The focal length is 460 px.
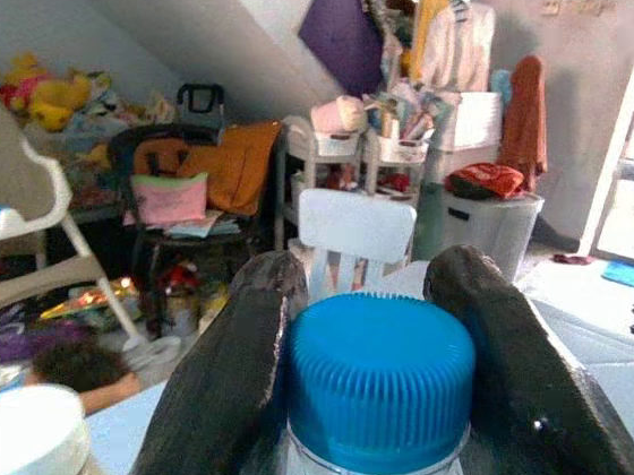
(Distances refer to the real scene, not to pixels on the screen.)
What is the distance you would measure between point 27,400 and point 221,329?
0.13 metres

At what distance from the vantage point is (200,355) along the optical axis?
2.53 inches

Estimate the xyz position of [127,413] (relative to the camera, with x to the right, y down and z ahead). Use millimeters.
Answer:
(-145, 134, 350)

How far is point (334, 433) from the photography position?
0.06 meters

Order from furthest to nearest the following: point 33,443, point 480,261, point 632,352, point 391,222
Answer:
point 391,222 > point 632,352 > point 33,443 > point 480,261

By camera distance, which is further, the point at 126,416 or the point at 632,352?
the point at 632,352

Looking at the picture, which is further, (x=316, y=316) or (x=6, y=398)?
(x=6, y=398)

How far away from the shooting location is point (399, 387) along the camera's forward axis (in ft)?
0.20

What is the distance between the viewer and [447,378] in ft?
0.21

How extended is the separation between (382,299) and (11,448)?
0.436 ft

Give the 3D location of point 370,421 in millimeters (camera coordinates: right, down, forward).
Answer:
(7, 25, 61)

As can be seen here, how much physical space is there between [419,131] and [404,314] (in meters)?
1.61

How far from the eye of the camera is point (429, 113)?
1602 mm

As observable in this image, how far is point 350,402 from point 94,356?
0.95 metres

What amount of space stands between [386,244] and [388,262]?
0.175ft

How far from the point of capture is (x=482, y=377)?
6.7 cm

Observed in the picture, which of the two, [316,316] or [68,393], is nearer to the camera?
[316,316]

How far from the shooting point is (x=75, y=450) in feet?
0.50

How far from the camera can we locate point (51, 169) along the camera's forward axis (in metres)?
1.29

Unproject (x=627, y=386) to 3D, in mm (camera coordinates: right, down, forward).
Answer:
(293, 140, 422)

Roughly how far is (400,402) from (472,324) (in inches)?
0.82

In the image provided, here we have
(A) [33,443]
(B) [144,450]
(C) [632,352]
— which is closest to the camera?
(B) [144,450]

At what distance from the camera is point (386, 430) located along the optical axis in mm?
61
